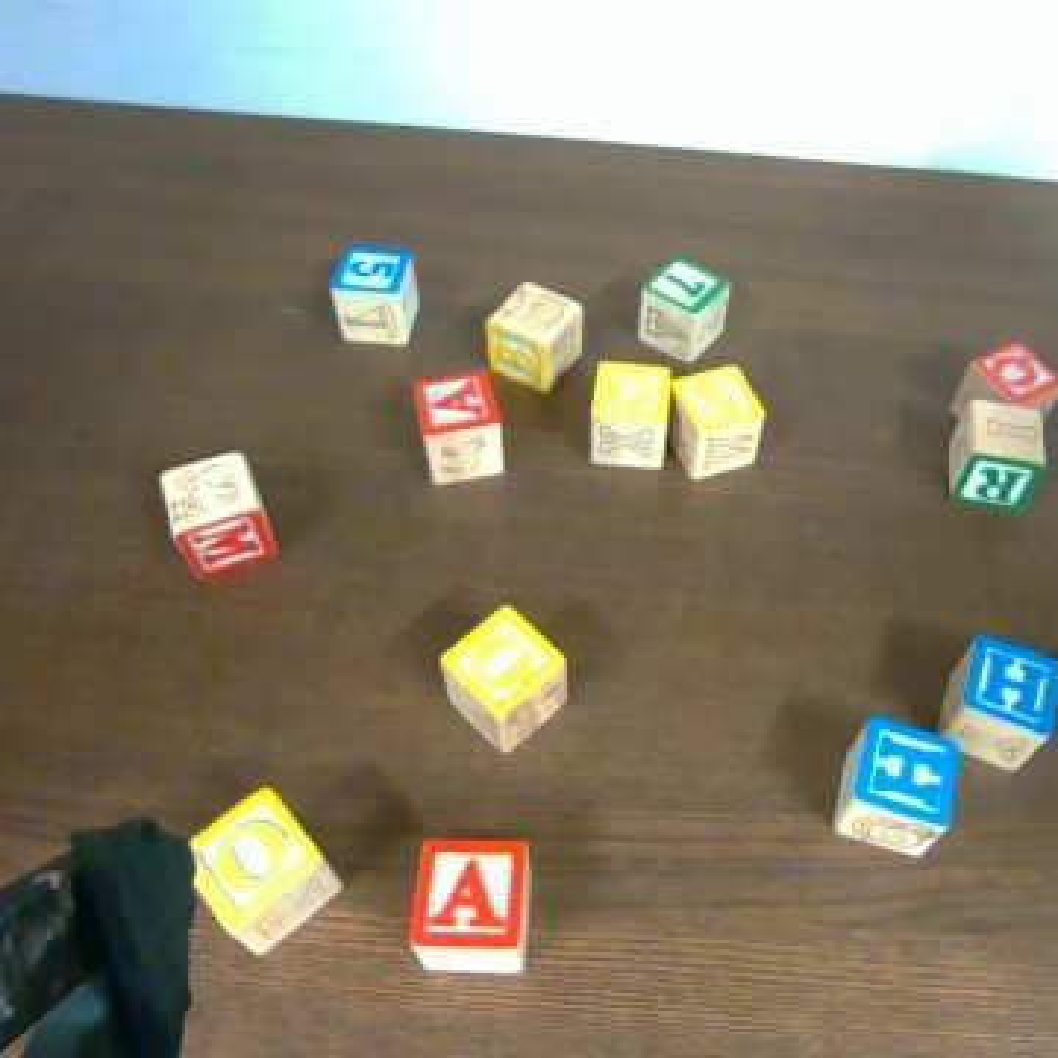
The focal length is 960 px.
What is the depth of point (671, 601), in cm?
36.9
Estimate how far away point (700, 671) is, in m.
0.351
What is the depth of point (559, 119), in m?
0.546
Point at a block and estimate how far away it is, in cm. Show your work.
Position in the image: (263, 877)
Edges: (220, 821), (298, 924)
Span in the image = sqrt((298 - 220)**2 + (924 - 821)**2) = 129 px
Actual span ~ 3.9 cm
Distance = focal length * actual span / span in the image = 960 * 3.9 / 129 = 29.0 cm
